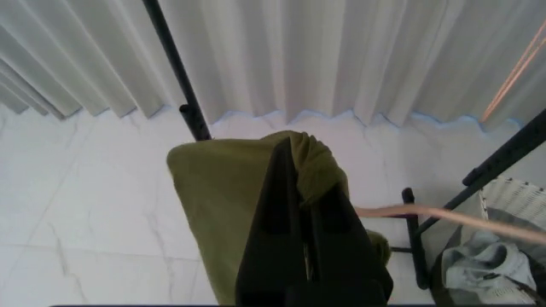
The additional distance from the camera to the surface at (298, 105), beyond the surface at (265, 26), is 34 centimetres.
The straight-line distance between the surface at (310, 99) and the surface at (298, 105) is 7 centimetres.
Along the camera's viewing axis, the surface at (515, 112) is 131 centimetres out.
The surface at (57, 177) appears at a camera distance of 139 centimetres.
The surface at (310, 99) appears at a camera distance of 140 centimetres.
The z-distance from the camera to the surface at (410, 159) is 132 centimetres.
